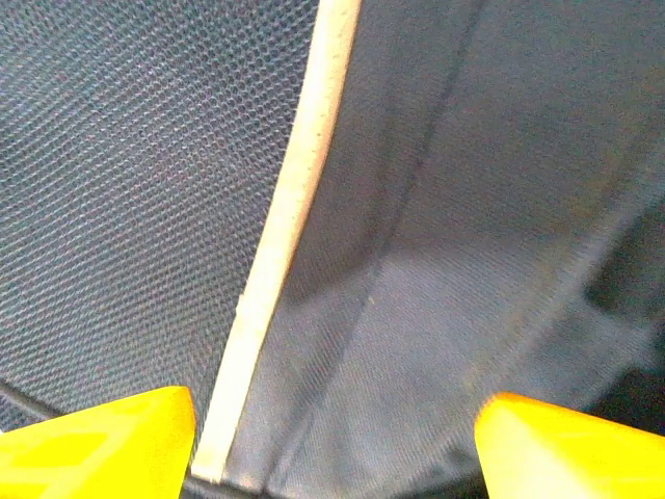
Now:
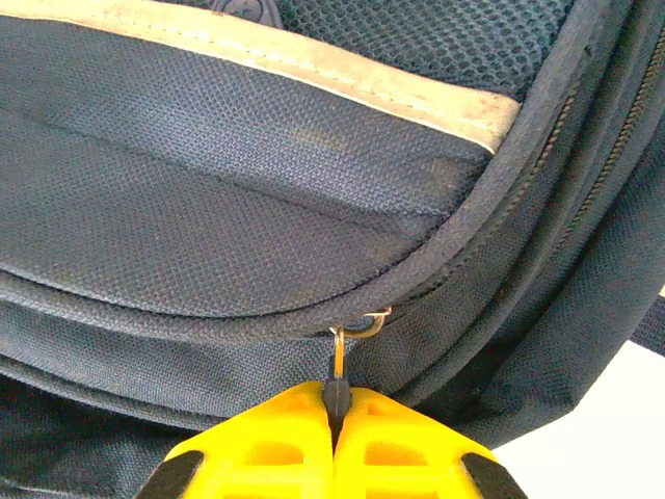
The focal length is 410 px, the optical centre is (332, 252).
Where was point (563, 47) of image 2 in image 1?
out of view
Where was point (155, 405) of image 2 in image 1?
out of view
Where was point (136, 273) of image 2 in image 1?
out of view
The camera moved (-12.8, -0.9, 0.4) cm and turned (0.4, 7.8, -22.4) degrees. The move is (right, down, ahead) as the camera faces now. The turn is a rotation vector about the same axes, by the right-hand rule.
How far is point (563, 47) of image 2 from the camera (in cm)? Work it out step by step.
Same point in image 1: out of view, so can't triangulate
Depth ≈ 6.6 cm
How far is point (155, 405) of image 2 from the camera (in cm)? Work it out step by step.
Same point in image 1: out of view, so can't triangulate
Depth ≈ 10.0 cm
